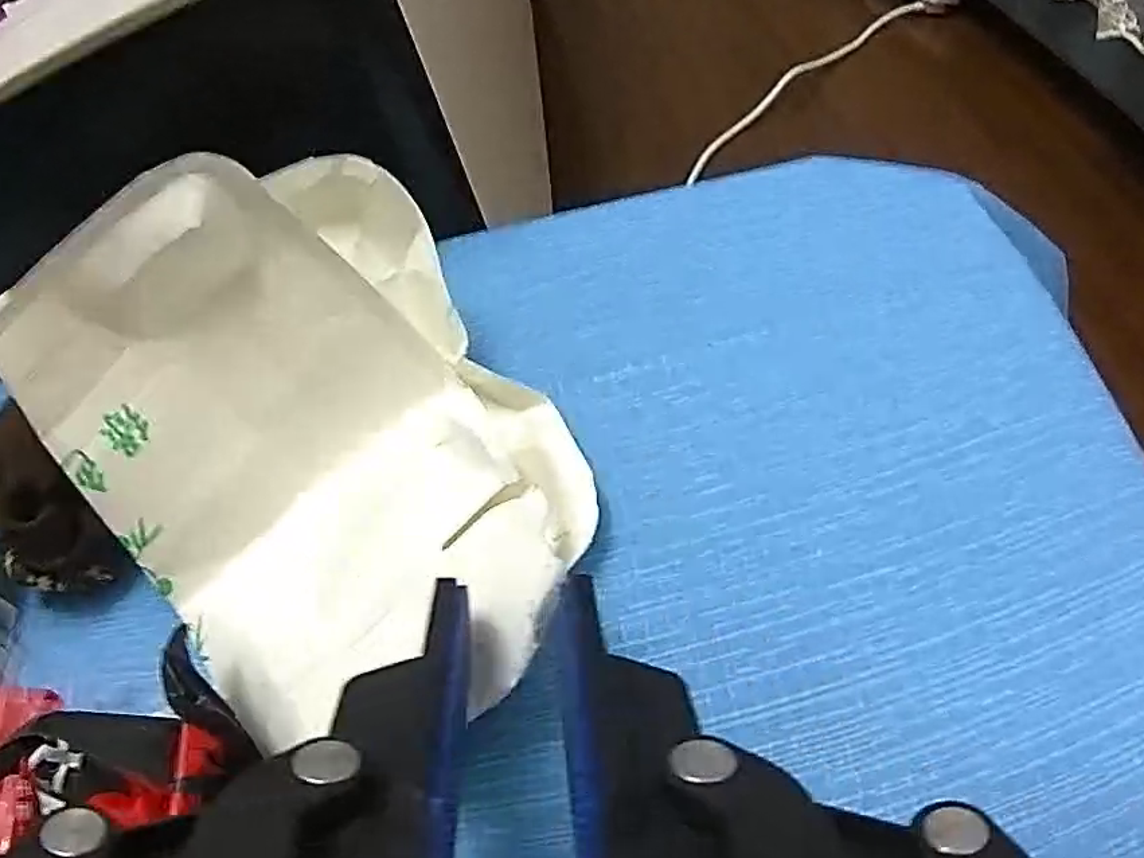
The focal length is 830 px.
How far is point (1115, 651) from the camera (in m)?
0.106
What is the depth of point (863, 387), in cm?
16.0
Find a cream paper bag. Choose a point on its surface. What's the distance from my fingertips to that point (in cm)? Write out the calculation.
Where the fingertips would meet: at (517, 634), depth ≈ 12.9 cm
Cream paper bag: at (297, 440), depth ≈ 14.7 cm
Ahead = object depth − fingertip depth = 14.7 − 12.9 = 1.8 cm
Right of the fingertips ≈ -4.0 cm
Down from the fingertips ≈ -3.0 cm
Straight-line distance = √(ahead² + right² + down²) = √(1.8² + (-4.0)² + (-3.0)²) = 5.3 cm
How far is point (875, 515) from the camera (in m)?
0.140
